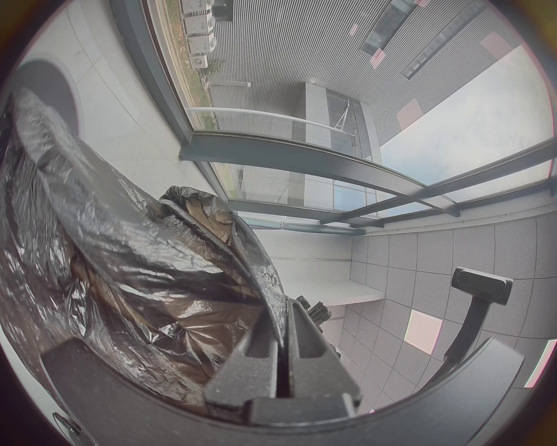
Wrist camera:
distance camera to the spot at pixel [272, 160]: 31.4 in
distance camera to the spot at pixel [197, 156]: 29.2 in
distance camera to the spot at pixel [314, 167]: 32.9 in
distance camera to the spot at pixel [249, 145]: 30.8 in
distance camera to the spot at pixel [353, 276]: 134.8 in
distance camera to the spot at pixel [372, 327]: 94.8 in
